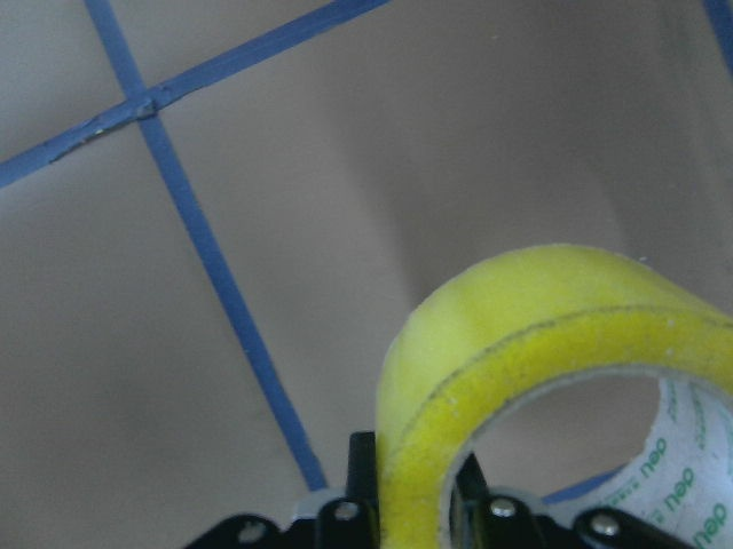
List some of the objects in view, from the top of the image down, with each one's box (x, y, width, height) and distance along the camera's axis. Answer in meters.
- blue tape strip: [86, 0, 240, 490]; 0.225 m
- blue tape strip: [0, 0, 388, 189]; 0.224 m
- blue tape strip: [543, 467, 80, 37]; 0.232 m

